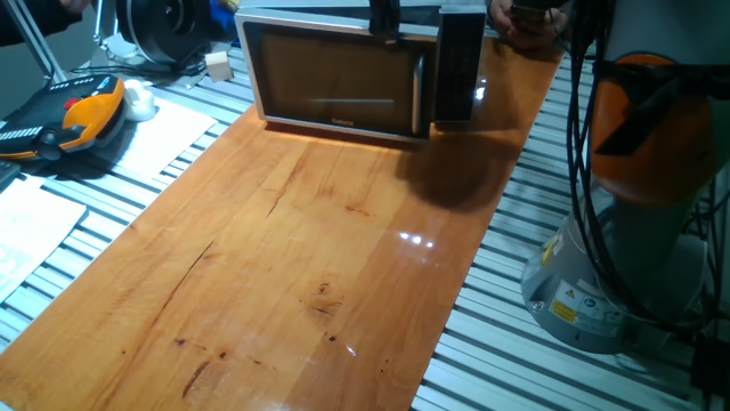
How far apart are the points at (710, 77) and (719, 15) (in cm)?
5.0
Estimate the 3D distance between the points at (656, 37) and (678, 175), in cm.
12.8
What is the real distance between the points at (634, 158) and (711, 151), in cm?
6.3
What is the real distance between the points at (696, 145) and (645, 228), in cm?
10.5
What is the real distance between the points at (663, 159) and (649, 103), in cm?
5.3
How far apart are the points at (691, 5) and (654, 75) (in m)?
0.062
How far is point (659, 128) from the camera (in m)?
0.477
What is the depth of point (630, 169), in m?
0.503
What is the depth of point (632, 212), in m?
0.528
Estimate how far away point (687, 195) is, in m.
0.501
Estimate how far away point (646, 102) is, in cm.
47.7
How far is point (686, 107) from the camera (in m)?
0.463
